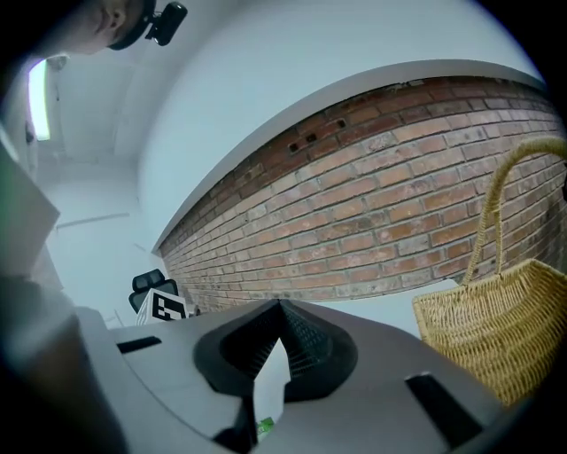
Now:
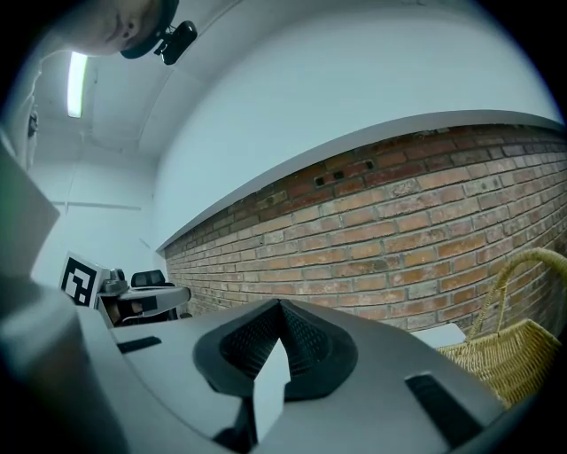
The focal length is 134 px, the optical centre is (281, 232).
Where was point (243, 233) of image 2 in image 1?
[228, 214]
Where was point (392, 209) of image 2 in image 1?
[370, 165]
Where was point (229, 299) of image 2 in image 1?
[227, 282]
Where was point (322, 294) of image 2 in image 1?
[311, 261]
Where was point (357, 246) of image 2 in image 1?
[339, 207]
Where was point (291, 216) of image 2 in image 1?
[270, 188]
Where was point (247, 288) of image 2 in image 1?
[241, 268]
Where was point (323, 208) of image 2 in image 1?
[300, 174]
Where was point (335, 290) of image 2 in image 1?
[323, 254]
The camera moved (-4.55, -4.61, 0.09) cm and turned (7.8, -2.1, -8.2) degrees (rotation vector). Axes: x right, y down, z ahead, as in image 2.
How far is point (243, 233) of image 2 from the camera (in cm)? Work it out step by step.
In image 1: (228, 214)
Lens distortion: small
Without the rotation = (228, 214) rotated by (-7.8, 2.1, 8.2) degrees = (236, 226)
Disparity in x = 236 − 243 = -7 px, too small to triangulate
Depth by eye ≈ 71.4 cm
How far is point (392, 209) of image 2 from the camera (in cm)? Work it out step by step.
In image 1: (370, 165)
Lens distortion: too large to triangulate
Depth by eye ≈ 37.0 cm
